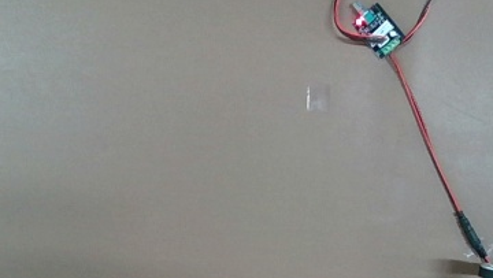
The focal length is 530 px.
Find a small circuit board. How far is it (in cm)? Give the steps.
Pixel: (373, 21)
Opposite edges: (355, 3), (394, 48)
Size in pixels = sqrt((394 - 355)^2 + (48 - 3)^2) = 60 px
Actual size: about 6.3 cm
Distance = focal length * actual size / size in pixels = 530 * 6.3 / 60 = 55.6 cm
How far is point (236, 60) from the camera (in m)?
0.569
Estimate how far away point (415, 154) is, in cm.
58.9
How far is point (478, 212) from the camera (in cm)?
59.9
